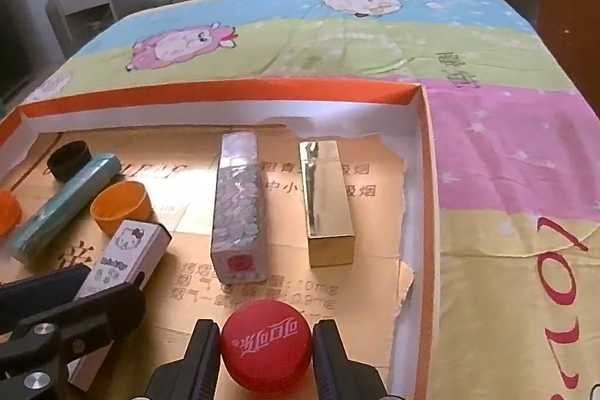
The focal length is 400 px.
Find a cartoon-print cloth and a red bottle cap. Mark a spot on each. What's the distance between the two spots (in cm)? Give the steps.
Cartoon-print cloth: pixel (566, 334), depth ≈ 12.1 cm
Red bottle cap: pixel (263, 340), depth ≈ 11.9 cm
Gap across the image ≈ 12.0 cm
Depth gap = 12.1 − 11.9 = 0.2 cm
Distance = √(gap across the image² + depth gap²) = √(12.0² + 0.2²) = 12.0 cm
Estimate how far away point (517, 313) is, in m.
0.13
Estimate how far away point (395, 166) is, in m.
0.19
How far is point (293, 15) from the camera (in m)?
0.36
